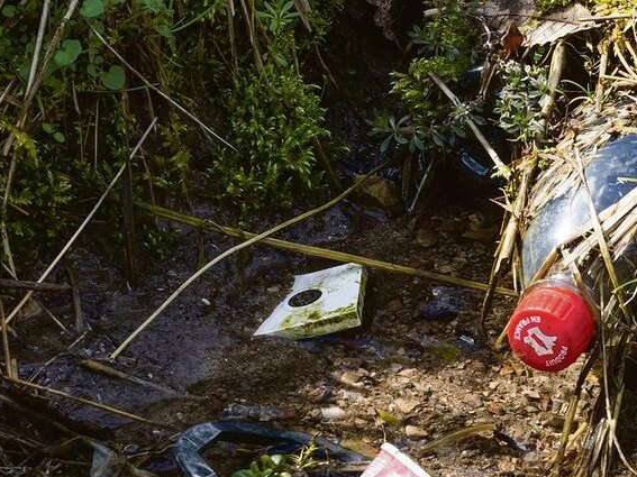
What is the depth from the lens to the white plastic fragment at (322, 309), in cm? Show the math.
Edges: (253, 333), (363, 307)
Real span parallel to the image plane ≈ 34.0 cm
Apparent span = √((363 - 253)² + (333 - 307)²) = 113 px
Focal length ≈ 920 px
Distance = focal length × real span / apparent span = 920 × 34.0 / 113 = 276.8 cm
